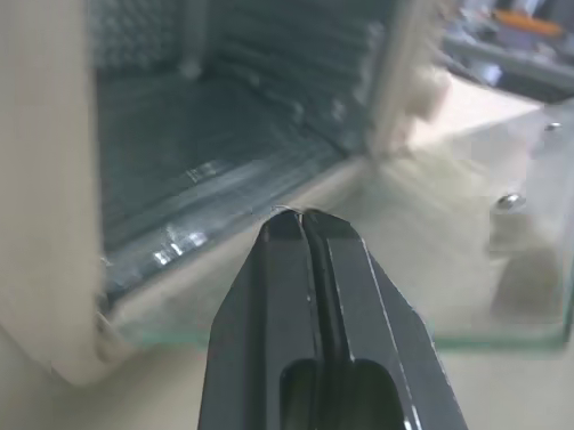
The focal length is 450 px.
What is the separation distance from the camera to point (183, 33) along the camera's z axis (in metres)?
0.413

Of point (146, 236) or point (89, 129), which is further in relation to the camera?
point (146, 236)

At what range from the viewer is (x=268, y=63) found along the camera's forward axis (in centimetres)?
38.3

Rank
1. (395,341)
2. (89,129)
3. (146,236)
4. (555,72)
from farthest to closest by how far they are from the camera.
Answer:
(555,72) > (146,236) > (89,129) > (395,341)

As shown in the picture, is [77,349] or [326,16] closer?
[77,349]

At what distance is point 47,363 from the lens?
0.176m

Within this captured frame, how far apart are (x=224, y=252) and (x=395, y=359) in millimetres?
172

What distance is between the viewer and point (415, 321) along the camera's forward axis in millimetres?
70

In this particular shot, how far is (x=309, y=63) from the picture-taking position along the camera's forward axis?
354 millimetres

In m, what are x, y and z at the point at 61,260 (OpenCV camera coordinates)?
(-0.069, 0.014, 0.135)

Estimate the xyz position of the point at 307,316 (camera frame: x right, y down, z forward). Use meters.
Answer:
(0.003, 0.015, 0.068)

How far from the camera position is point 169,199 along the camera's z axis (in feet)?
0.852

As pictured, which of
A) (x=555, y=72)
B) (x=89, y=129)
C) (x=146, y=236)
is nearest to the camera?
(x=89, y=129)

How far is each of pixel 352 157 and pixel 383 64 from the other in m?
0.072

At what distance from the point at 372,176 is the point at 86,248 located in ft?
0.858

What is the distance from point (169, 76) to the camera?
1.346 ft

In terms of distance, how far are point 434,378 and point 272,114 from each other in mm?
339

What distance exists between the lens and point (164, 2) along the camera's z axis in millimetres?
388

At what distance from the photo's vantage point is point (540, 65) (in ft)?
3.025

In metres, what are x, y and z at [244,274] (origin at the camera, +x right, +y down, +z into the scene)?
(-0.007, 0.010, 0.080)

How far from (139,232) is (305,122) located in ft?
0.622

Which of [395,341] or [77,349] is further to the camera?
[77,349]

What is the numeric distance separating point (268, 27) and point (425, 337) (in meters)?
0.353
